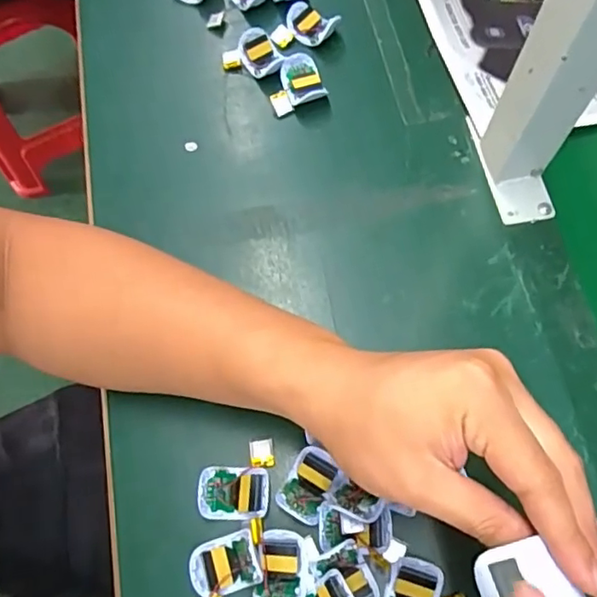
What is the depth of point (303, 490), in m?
0.345
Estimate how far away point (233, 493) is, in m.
0.345
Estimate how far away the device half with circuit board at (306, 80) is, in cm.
46.8
